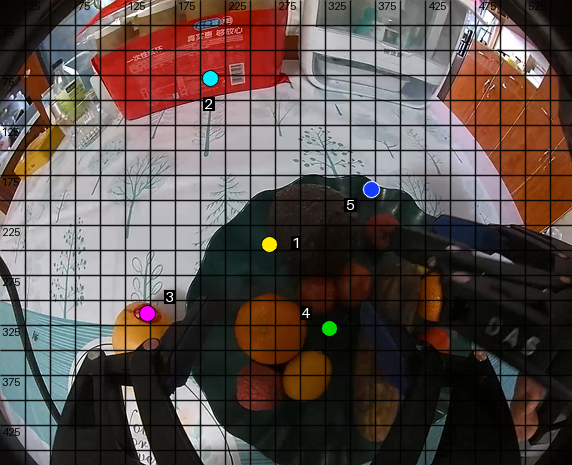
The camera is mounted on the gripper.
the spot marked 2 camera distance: 24.6 cm
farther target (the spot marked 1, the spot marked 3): The spot marked 1
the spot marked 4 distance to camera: 15.1 cm
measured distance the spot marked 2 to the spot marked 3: 31.8 cm
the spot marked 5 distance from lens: 18.5 cm
